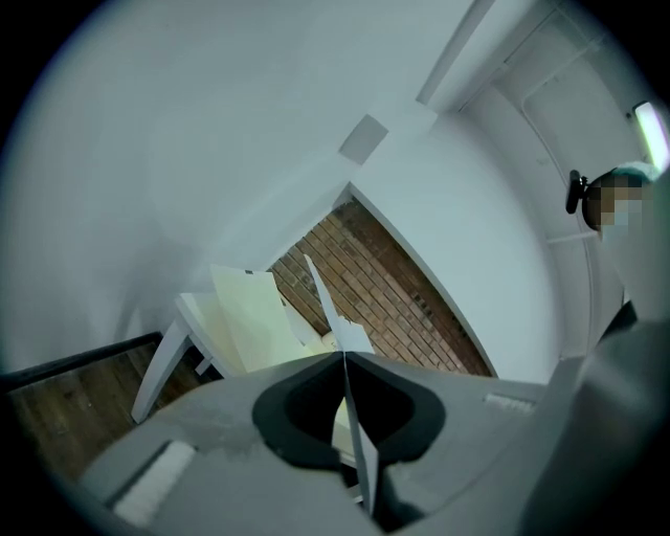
Q: Check: pixel column 267, row 205 nearer than 300 millimeters to camera?
A: No
Q: Check: pixel column 283, row 200 nearer than 280 millimeters to camera?
A: No
Q: Check: pixel column 208, row 191 nearer than 100 millimeters to camera?
A: No
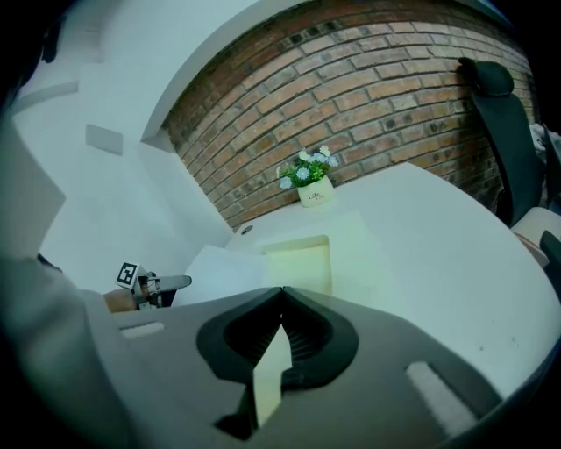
Q: Check: pixel column 383, row 178 nearer than 810 millimeters to camera?
A: Yes
Q: Check: pixel column 216, row 179 nearer than 1000 millimeters to camera?
A: Yes
Q: Check: pixel column 378, row 199 nearer than 100 millimeters to camera?
A: No
